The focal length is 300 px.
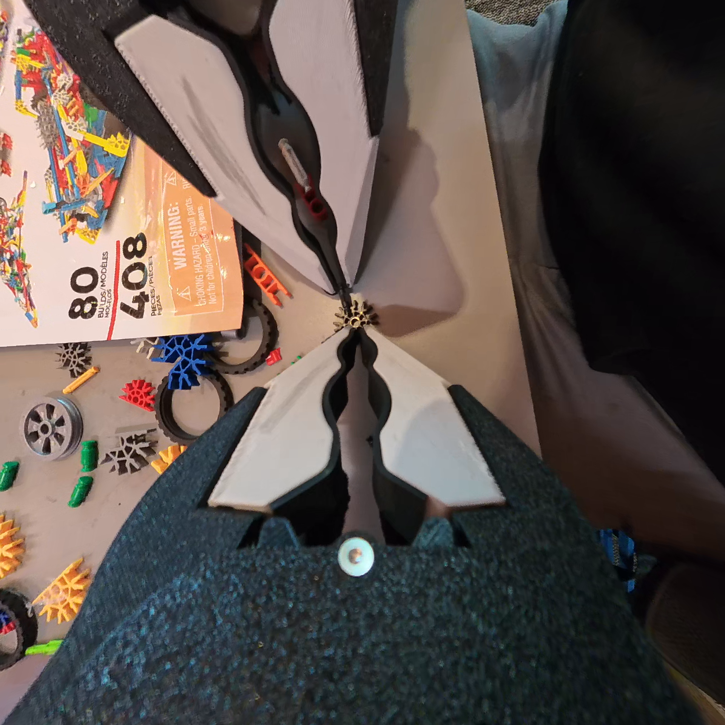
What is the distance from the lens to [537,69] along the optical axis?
0.250 m

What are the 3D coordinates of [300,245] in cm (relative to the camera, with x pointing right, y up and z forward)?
(-2.6, 4.9, 12.7)

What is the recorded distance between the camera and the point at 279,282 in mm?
160

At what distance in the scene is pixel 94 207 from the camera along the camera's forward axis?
181mm

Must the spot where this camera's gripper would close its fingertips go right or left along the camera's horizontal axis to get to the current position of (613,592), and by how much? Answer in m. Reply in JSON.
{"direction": "right", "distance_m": 0.041}

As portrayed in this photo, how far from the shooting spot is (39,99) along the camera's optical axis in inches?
7.43

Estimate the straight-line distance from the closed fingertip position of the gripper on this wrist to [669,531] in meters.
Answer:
0.275

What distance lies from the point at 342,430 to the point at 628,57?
0.743 ft

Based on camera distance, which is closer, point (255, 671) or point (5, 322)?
point (255, 671)

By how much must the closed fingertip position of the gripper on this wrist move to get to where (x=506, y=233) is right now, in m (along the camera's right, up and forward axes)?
(0.117, 0.090, 0.096)

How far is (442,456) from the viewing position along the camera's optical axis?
0.241 feet

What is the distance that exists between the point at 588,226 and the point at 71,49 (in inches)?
9.60

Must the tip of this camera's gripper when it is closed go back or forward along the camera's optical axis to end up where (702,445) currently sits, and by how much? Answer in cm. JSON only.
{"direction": "forward", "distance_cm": 4.4}

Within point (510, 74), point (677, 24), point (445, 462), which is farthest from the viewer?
point (510, 74)

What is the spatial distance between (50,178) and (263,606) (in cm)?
27.2

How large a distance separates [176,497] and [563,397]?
247 mm

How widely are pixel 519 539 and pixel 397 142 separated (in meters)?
0.178

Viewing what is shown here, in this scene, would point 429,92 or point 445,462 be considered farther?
point 429,92

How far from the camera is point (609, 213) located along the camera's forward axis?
0.565ft

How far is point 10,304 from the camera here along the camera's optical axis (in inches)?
7.43

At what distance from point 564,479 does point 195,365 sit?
0.268 m

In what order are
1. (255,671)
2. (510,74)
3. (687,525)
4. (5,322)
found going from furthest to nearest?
(510,74) → (687,525) → (5,322) → (255,671)

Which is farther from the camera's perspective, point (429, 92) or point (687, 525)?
point (687, 525)

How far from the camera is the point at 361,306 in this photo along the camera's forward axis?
156mm

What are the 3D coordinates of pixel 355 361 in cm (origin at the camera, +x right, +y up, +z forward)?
(-0.3, 0.0, 12.5)

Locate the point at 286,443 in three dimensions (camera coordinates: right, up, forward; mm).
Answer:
(-19, -20, 77)

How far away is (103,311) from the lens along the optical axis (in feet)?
0.573
